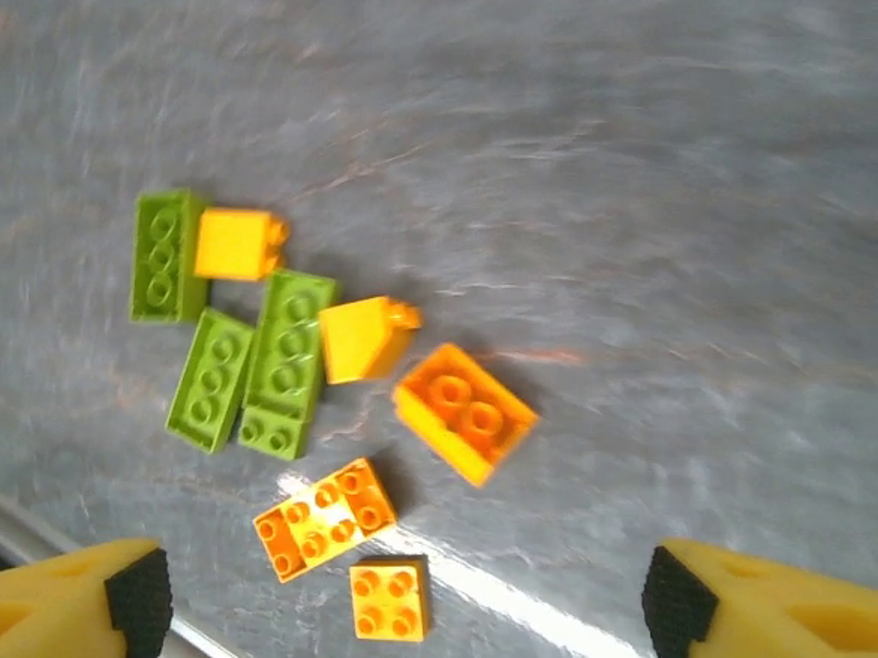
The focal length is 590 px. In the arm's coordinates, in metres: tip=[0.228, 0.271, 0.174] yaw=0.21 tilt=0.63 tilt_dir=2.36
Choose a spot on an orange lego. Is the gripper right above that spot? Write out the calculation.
Orange lego: at (450, 402)
Where the gripper would land: (548, 452)
Error right in the image ≈ -0.033 m
Error up in the image ≈ 0.021 m
Image right, in the arm's axes = (cos(yaw), sin(yaw)) = (cos(0.21), sin(0.21)) = (0.978, 0.208)
Image up, in the arm's axes = (-sin(yaw), cos(yaw)) = (-0.208, 0.978)
Move = error right × image right + error up × image up = -0.033 × (0.978, 0.208) + 0.021 × (-0.208, 0.978) = (-0.037, 0.014) m
Goal = tip + move = (0.228, 0.271) + (-0.037, 0.014) = (0.191, 0.285) m
Length of the move = √((-0.037)² + 0.014²) = 0.040 m
Lined up (within 0.02 m)? 0.040 ≥ 0.02, so no
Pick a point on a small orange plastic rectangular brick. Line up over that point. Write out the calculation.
Small orange plastic rectangular brick: at (390, 594)
Where the gripper would land: (548, 452)
Error right in the image ≈ -0.065 m
Error up in the image ≈ -0.061 m
Image right, in the arm's axes = (cos(yaw), sin(yaw)) = (cos(0.21), sin(0.21)) = (0.978, 0.208)
Image up, in the arm's axes = (-sin(yaw), cos(yaw)) = (-0.208, 0.978)
Move = error right × image right + error up × image up = -0.065 × (0.978, 0.208) + (-0.061) × (-0.208, 0.978) = (-0.051, -0.073) m
Goal = tip + move = (0.228, 0.271) + (-0.051, -0.073) = (0.177, 0.198) m
Length of the move = √((-0.051)² + (-0.073)²) = 0.089 m
Lined up to begin with (within 0.02 m)? 0.089 ≥ 0.02, so no
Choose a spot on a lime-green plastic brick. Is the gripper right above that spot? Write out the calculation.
Lime-green plastic brick: at (170, 294)
Where the gripper would land: (548, 452)
Error right in the image ≈ -0.176 m
Error up in the image ≈ 0.072 m
Image right, in the arm's axes = (cos(yaw), sin(yaw)) = (cos(0.21), sin(0.21)) = (0.978, 0.208)
Image up, in the arm's axes = (-sin(yaw), cos(yaw)) = (-0.208, 0.978)
Move = error right × image right + error up × image up = -0.176 × (0.978, 0.208) + 0.072 × (-0.208, 0.978) = (-0.187, 0.034) m
Goal = tip + move = (0.228, 0.271) + (-0.187, 0.034) = (0.041, 0.305) m
Length of the move = √((-0.187)² + 0.034²) = 0.190 m
Lined up (within 0.02 m)? 0.190 ≥ 0.02, so no
